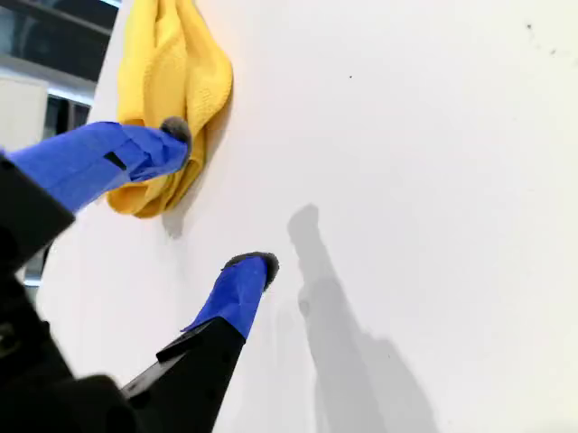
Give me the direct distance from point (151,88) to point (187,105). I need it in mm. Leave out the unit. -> 24
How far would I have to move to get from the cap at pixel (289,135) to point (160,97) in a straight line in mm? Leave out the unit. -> cap not found
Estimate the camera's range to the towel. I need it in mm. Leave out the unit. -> 268
